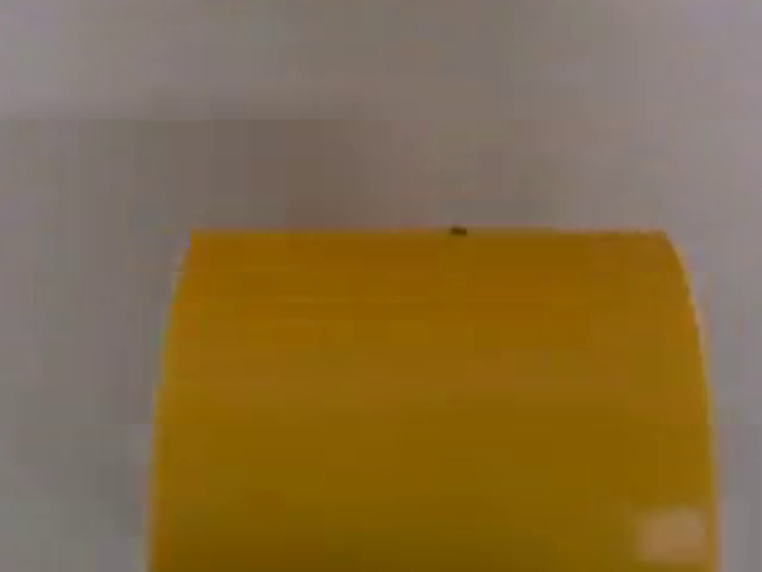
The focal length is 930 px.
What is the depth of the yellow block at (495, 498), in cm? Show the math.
Real size ~ 3.6 cm
Edges: (151, 498), (715, 498)
Size in the image = 715 - 151 = 564 px
Depth = focal length * real size / size in the image = 930 * 3.6 / 564 = 5.9 cm
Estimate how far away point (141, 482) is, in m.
0.097
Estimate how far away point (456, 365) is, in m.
0.060
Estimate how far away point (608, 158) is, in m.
0.085
